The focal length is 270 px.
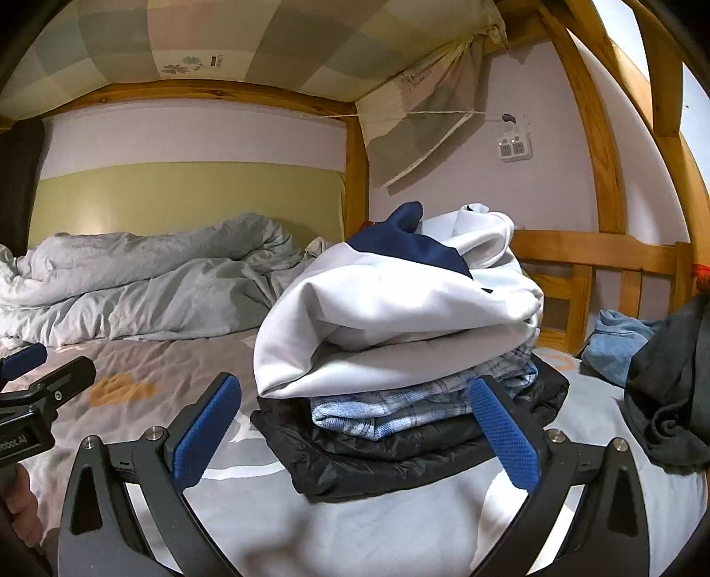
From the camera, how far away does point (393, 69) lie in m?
0.723

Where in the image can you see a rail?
[599, 253]

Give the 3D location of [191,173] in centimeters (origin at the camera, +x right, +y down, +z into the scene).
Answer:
(-61.7, -46.9, 83.2)

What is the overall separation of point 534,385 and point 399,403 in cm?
15.3

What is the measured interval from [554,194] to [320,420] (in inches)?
28.20

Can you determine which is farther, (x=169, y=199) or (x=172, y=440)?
(x=169, y=199)

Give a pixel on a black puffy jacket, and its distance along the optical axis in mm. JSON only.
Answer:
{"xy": [377, 453], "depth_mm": 170}

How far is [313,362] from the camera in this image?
0.563 feet

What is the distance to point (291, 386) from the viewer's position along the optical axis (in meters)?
0.163

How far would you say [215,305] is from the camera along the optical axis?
580 millimetres

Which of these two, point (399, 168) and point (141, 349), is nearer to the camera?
point (141, 349)

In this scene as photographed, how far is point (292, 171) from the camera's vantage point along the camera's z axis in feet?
3.464

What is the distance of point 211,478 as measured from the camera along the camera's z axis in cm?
17.5

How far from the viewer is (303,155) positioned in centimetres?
107.2

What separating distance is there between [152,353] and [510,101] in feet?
3.619

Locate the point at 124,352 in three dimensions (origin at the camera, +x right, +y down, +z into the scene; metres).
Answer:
(-0.468, 0.114, 0.405)

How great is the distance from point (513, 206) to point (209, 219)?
3.343ft

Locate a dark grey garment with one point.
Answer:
(666, 391)

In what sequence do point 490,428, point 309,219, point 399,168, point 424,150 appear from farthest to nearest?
point 309,219 > point 399,168 > point 424,150 > point 490,428

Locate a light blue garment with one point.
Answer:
(617, 346)

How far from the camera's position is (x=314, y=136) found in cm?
108.2
